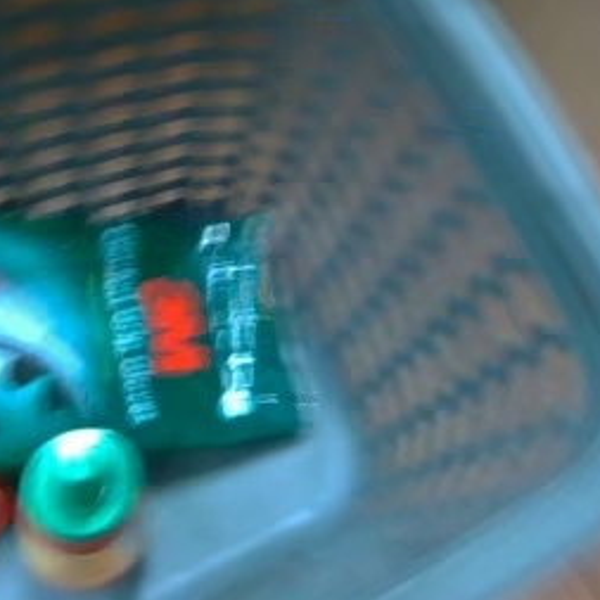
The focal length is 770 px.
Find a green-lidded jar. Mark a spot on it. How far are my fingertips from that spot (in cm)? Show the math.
Where the fingertips would meet: pixel (346, 504), depth ~ 9.5 cm
Green-lidded jar: pixel (84, 475), depth ~ 32.6 cm
Forward = object depth - fingertip depth = 32.6 - 9.5 = 23.1 cm
Right of the fingertips ~ -11.4 cm
Down from the fingertips ~ 7.0 cm
Straight-line distance = sqrt(forward**2 + right**2 + down**2) = sqrt(23.1**2 + (-11.4)**2 + 7.0**2) = 26.7 cm
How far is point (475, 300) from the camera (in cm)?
35.1
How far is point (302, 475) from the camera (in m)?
0.459
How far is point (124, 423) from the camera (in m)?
0.392
